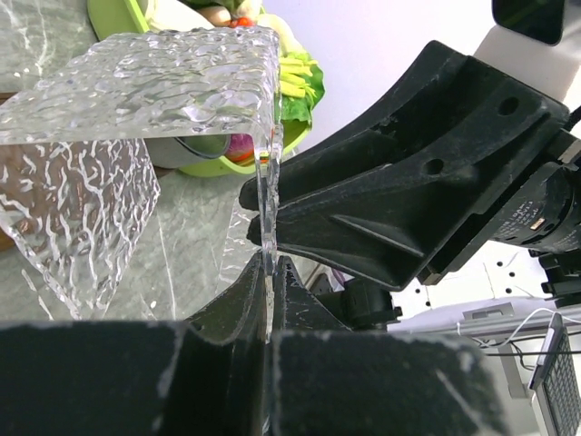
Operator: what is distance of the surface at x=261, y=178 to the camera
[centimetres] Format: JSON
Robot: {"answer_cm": 9.5}
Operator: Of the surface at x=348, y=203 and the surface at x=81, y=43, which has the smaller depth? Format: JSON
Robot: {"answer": "surface at x=348, y=203"}
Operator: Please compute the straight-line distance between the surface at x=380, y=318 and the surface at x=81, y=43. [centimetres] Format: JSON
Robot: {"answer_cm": 49.2}
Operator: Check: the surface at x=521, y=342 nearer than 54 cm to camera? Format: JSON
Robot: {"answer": false}
